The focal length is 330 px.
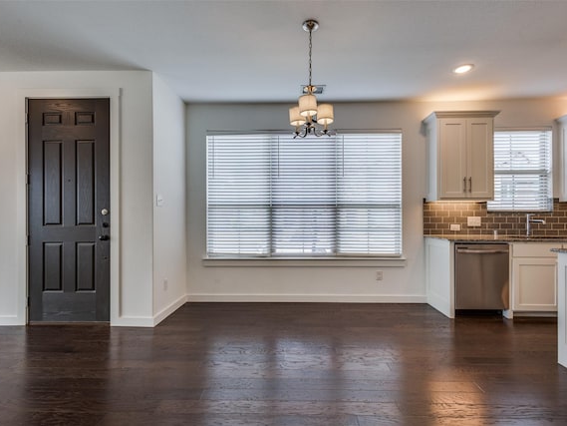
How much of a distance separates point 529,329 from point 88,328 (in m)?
4.50

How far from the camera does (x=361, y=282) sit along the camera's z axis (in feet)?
14.4

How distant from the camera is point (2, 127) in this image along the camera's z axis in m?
3.53

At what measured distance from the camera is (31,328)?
3406 millimetres

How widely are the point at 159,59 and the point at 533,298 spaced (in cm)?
471

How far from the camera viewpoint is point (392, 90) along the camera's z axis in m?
3.94

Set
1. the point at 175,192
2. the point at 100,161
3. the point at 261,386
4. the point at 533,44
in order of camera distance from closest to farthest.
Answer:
1. the point at 261,386
2. the point at 533,44
3. the point at 100,161
4. the point at 175,192

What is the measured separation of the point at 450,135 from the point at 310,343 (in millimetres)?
2985

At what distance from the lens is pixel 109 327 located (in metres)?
3.39

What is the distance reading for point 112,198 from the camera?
345cm

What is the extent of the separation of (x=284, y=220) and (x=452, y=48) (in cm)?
267

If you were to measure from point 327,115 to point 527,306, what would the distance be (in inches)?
126

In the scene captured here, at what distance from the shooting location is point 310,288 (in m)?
4.40

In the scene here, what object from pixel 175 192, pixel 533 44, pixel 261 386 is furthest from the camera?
pixel 175 192

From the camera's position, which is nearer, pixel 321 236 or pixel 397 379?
pixel 397 379

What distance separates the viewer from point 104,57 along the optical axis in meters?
3.16

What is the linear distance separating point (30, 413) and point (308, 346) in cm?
194

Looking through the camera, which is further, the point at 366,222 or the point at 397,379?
the point at 366,222

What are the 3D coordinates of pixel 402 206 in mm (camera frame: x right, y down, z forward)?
(1593, -94, 4396)

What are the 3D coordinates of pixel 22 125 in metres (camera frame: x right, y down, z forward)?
(-2.75, -0.92, 3.51)

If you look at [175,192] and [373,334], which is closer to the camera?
[373,334]

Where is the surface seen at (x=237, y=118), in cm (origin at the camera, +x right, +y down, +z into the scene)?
(-62, -128, 446)

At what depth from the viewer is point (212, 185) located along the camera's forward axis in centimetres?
450
